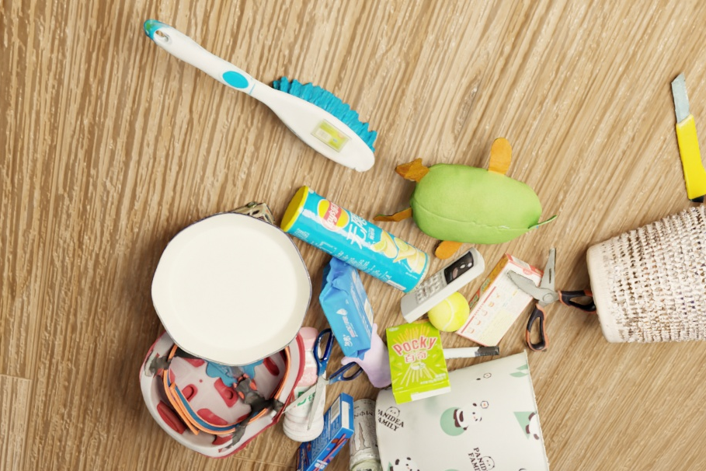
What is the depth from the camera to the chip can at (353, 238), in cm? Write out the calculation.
Edge pixels: (288, 203), (422, 278)
Physical size parallel to the image plane ≈ 22.0 cm
Size in pixels = √((422 − 288)² + (278 − 203)²) = 154 px
Focal length ≈ 710 px
Depth = focal length × physical size / size in pixels = 710 × 22.0 / 154 = 101.4 cm
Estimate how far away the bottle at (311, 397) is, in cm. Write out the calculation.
Edge pixels: (315, 333), (303, 442)
Physical size parallel to the image plane ≈ 17.7 cm
Size in pixels = √((315 − 303)² + (442 − 333)²) = 110 px
Depth = focal length × physical size / size in pixels = 710 × 17.7 / 110 = 114.2 cm
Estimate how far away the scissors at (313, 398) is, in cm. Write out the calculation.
Edge pixels: (328, 328), (295, 440)
Physical size parallel to the image plane ≈ 18.5 cm
Size in pixels = √((328 − 295)² + (440 − 328)²) = 117 px
Depth = focal length × physical size / size in pixels = 710 × 18.5 / 117 = 112.3 cm
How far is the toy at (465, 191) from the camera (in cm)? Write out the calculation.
Edge pixels: (374, 219), (555, 216)
Physical size parallel to the image plane ≈ 25.4 cm
Size in pixels = √((555 − 374)² + (219 − 216)²) = 181 px
Depth = focal length × physical size / size in pixels = 710 × 25.4 / 181 = 99.6 cm
